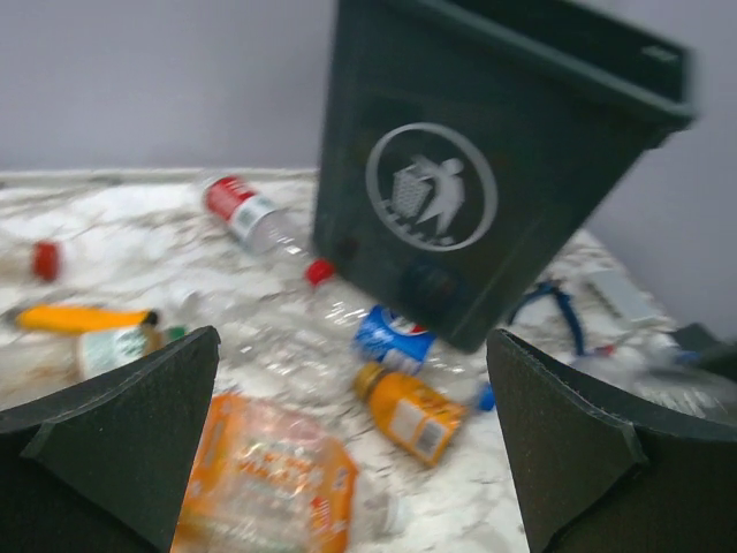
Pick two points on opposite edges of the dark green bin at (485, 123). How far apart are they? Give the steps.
Real size ≈ 28.3 cm
Edges: (323, 155), (612, 186)
Size in the image = √((612 - 323)² + (186 - 155)²) = 291 px
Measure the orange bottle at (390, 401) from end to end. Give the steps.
Real size ≈ 11.1 cm
Edges: (355, 381), (451, 438)
Size in the image = √((451 - 355)² + (438 - 381)²) = 112 px
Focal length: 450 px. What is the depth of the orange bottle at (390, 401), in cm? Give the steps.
Distance from the camera = focal length · real size / size in the image = 450 · 11.1 / 112 = 44.6 cm
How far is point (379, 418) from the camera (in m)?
0.446
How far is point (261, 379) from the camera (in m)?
0.469
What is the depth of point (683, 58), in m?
0.455
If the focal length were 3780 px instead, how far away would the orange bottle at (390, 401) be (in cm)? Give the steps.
Distance from the camera = focal length · real size / size in the image = 3780 · 11.1 / 112 = 374.6 cm
